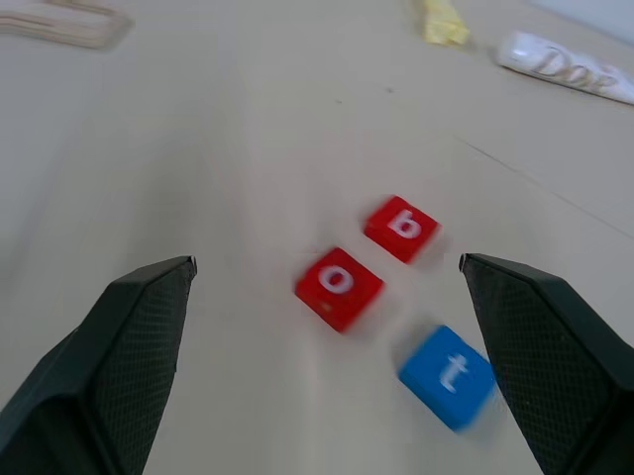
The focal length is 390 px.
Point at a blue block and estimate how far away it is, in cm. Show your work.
Pixel: (446, 373)
Edge pixels: (427, 404), (475, 351)
Size in the image = sqrt((475 - 427)**2 + (404 - 351)**2) = 72 px
Actual size ~ 3.0 cm
Depth = focal length * actual size / size in the image = 390 * 3.0 / 72 = 16.2 cm
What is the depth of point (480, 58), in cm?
35.6
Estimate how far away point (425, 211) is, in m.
0.223
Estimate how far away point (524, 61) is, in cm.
33.9
